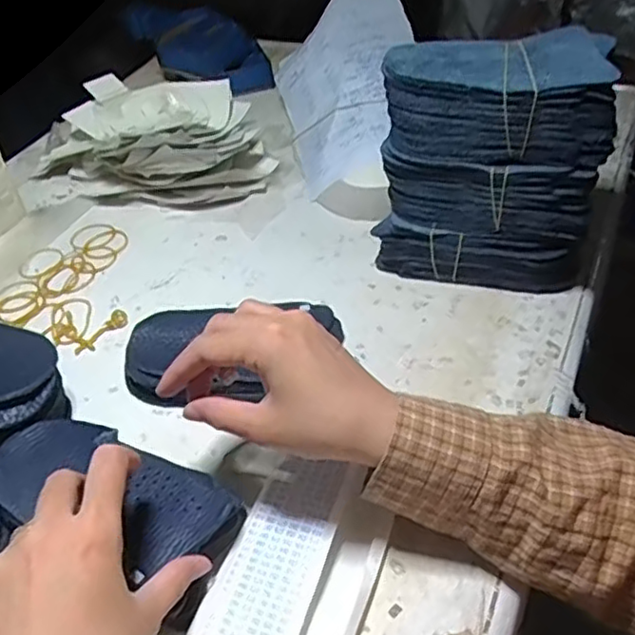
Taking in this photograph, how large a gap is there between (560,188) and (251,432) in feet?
0.882

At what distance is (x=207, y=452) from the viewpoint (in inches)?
16.89

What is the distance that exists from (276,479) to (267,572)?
0.186ft

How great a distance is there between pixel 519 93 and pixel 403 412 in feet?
0.739

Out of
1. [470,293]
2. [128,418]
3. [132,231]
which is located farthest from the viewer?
[132,231]

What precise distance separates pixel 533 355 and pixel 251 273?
0.789ft

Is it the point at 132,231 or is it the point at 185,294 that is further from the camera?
the point at 132,231

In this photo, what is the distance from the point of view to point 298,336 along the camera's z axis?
32.9cm

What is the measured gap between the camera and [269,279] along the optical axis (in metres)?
0.553

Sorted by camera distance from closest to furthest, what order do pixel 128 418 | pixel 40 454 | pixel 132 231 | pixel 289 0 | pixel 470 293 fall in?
pixel 40 454 → pixel 128 418 → pixel 470 293 → pixel 132 231 → pixel 289 0

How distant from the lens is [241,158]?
0.669m

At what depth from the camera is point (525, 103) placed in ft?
1.361

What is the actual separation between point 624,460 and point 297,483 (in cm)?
18.0

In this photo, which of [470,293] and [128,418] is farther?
[470,293]

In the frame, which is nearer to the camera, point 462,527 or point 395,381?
point 462,527

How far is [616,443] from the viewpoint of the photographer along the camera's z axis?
358mm

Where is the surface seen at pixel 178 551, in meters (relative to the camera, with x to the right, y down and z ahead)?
(-0.074, 0.124, 0.347)

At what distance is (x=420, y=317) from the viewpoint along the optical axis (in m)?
0.507

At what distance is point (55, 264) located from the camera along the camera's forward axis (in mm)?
589

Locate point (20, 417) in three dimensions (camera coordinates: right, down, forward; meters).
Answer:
(-0.183, 0.062, 0.402)

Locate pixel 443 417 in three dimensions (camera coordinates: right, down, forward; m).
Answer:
(0.064, 0.051, 0.330)

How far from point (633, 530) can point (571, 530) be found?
31 mm

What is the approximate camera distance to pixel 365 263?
558 mm
